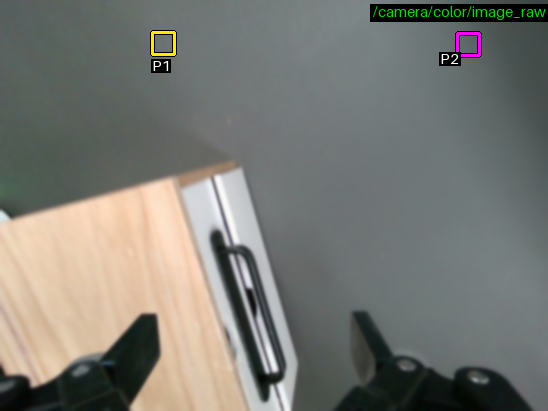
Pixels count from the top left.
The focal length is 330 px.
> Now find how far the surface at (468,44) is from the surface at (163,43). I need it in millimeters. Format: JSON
{"value_mm": 406}
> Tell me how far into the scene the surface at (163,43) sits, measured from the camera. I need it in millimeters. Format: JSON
{"value_mm": 467}
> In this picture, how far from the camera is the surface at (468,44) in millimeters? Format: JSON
{"value_mm": 412}
